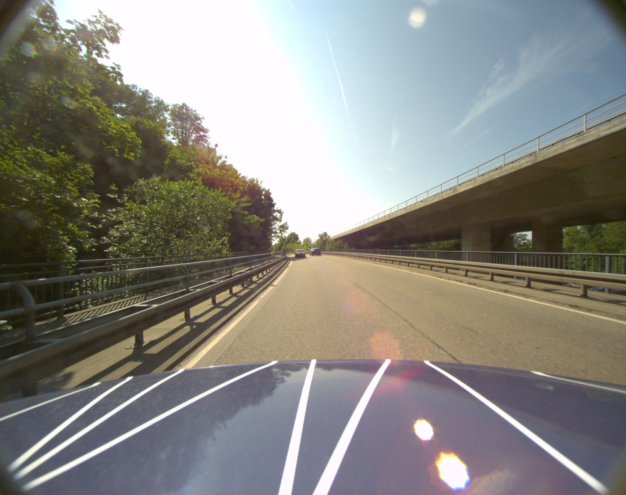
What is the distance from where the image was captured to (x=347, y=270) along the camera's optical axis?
15617 millimetres

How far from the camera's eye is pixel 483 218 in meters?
24.3

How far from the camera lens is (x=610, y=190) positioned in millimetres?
14614

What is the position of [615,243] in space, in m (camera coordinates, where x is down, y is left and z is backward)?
(-1.89, -82.51, -60.11)

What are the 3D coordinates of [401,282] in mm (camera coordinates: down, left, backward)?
(1450, -3902, -9880)

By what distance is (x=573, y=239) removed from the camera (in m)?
77.5

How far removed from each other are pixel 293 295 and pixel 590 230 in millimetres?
116106

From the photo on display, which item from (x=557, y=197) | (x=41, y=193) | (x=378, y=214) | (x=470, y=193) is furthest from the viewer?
(x=378, y=214)

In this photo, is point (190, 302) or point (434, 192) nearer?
point (190, 302)

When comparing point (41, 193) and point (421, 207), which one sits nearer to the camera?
point (41, 193)

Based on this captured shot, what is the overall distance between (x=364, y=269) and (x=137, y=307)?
41.8ft

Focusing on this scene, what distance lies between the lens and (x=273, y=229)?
148 ft

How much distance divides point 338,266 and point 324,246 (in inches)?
1488

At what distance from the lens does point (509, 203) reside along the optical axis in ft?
68.8

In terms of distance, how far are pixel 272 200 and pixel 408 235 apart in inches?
1047

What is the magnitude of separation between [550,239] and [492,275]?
30.9 meters

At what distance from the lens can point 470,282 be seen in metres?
8.57

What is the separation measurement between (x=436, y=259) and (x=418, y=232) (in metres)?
25.8

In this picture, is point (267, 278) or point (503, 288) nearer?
point (503, 288)

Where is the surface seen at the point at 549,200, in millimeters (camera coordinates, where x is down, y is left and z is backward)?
(-4061, -19257, -18007)

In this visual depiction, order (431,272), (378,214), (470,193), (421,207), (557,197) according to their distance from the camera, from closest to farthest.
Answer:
(431,272) < (557,197) < (470,193) < (421,207) < (378,214)

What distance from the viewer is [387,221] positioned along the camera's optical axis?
3720 cm

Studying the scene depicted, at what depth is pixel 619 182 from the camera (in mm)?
14097
